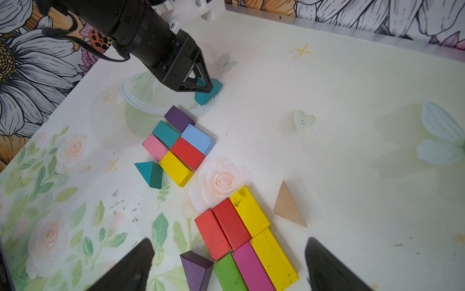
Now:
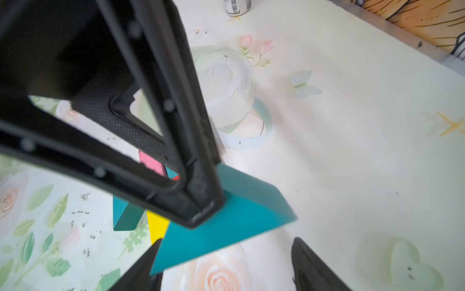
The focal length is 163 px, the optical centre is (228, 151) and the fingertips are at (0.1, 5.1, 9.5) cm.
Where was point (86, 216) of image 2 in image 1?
[122, 202]
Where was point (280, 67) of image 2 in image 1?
[212, 58]
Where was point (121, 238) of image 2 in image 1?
[154, 198]
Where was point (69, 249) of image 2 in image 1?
[121, 226]
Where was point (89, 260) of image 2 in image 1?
[139, 222]
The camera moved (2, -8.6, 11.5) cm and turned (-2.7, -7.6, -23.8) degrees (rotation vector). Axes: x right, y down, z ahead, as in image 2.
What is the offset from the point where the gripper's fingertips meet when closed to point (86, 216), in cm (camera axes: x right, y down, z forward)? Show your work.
In image 1: (122, 202)
Lens distortion: small
Corrected for the turn = (122, 202) rotated by (2.7, 7.6, 23.8) degrees = (142, 152)
Shift in y = 152 - 216 = -64 px
Pixels from centre = 152 - 151 = 1 px
Depth = (focal length × move down - pixels from centre × move ahead) / shift = (163 × (-8.6) - 1 × 11.5) / (-64) = (-1401.8 - 11.5) / (-64) = -1413.3 / (-64) = 22.1 cm
Right of the camera ≈ -19.4 cm
Down from the camera ≈ 8.1 cm
From the fingertips = (right, down, depth) - fingertips = (-19.4, 8.1, 22.1) - (0.1, 5.1, 9.5) = (-19.5, 3.0, 12.6) cm
If I closed now, would that point be between the fingertips? no
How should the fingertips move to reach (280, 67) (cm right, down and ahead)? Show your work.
In image 1: (212, 58)
Lens distortion: small, but non-square pixels can throw off triangulation
Estimated depth ≈ 23.6 cm
Right of the camera ≈ 7.5 cm
Down from the camera ≈ -11.4 cm
From the fingertips = (right, down, depth) - fingertips = (7.5, -11.4, 23.6) - (0.1, 5.1, 9.5) = (7.4, -16.5, 14.1) cm
If I closed now, would that point be between the fingertips? no
